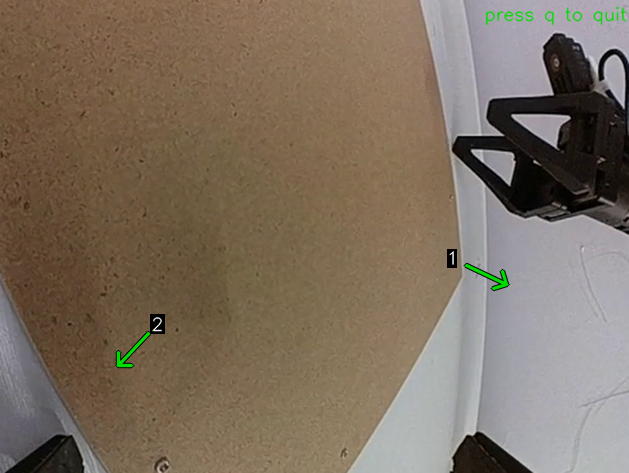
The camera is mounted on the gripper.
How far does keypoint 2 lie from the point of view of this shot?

9.8 centimetres

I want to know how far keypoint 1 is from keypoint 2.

49.4 centimetres

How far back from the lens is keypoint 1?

50.3 centimetres

